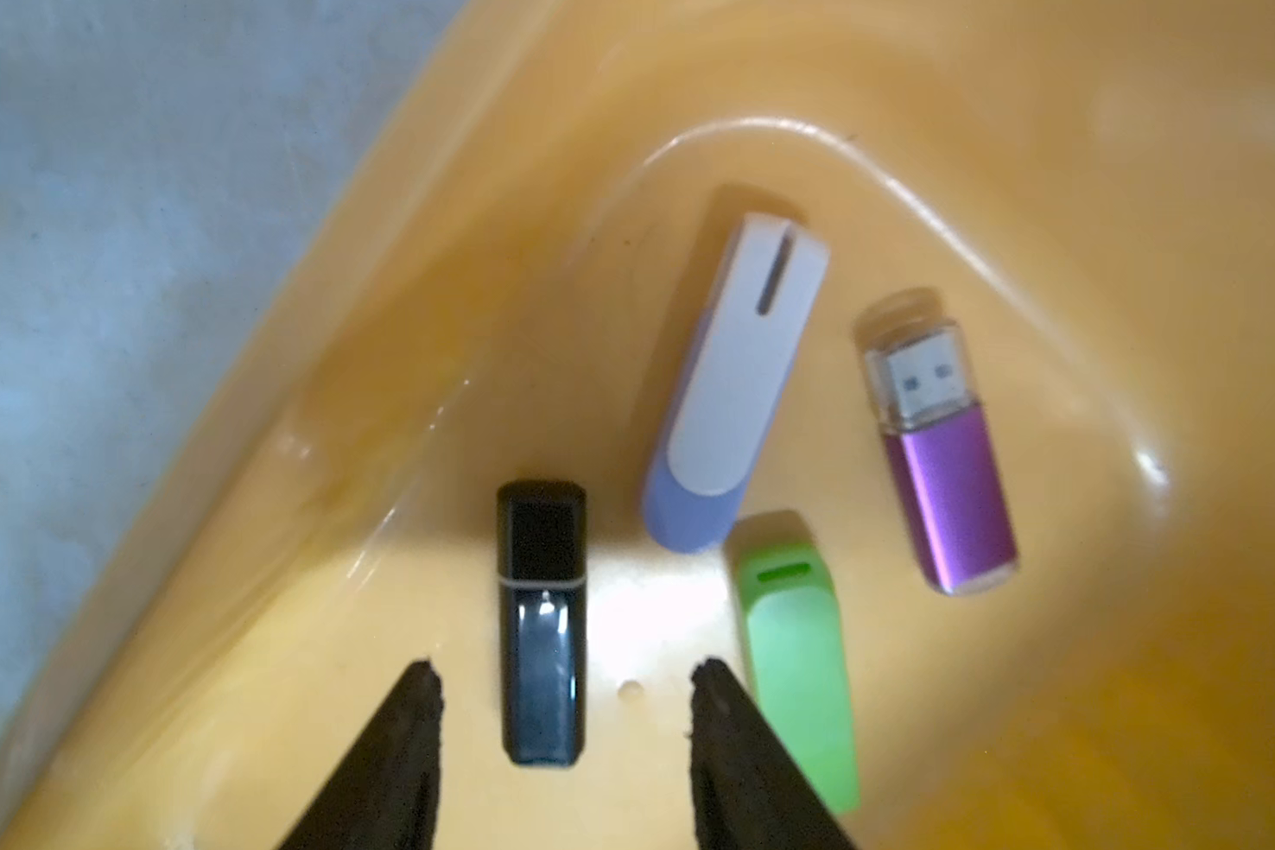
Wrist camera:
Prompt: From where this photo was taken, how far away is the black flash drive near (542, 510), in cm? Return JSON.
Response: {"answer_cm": 10.9}

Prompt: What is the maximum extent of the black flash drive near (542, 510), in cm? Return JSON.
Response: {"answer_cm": 5.4}

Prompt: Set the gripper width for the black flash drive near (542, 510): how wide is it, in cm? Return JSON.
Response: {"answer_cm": 1.6}

